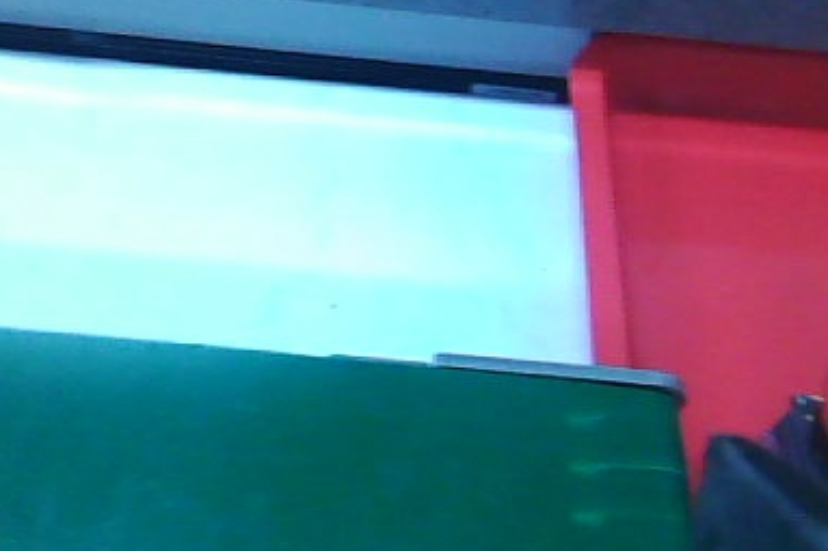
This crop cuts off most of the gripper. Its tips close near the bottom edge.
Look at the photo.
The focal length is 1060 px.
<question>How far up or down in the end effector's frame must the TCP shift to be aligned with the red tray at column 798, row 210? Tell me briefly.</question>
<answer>Move the gripper 3 inches down.</answer>
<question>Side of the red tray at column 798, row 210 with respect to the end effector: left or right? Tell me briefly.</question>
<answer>The red tray lies to the gripper's right.</answer>
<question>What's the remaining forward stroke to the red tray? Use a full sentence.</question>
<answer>To be level with the red tray, the gripper must still advance 13 inches.</answer>
